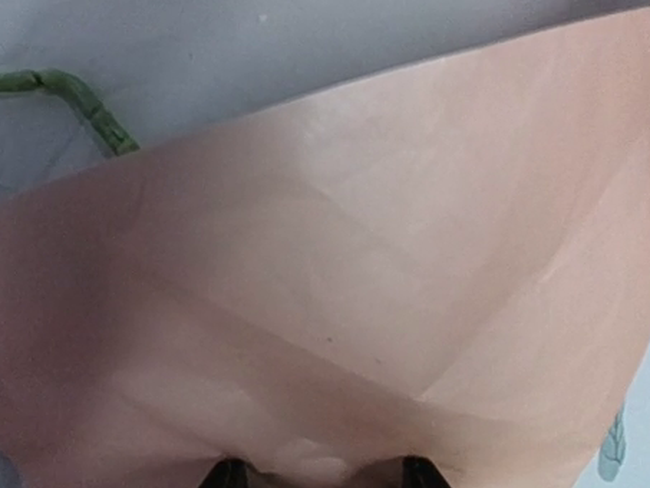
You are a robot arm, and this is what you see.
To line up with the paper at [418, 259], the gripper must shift right.
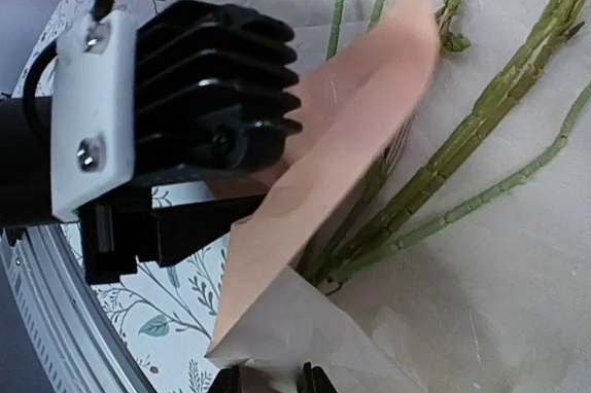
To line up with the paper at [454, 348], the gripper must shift right.
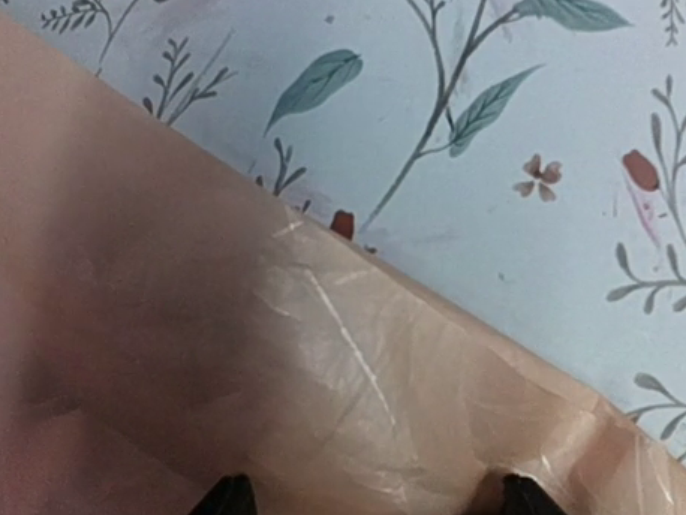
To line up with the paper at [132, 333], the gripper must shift left.
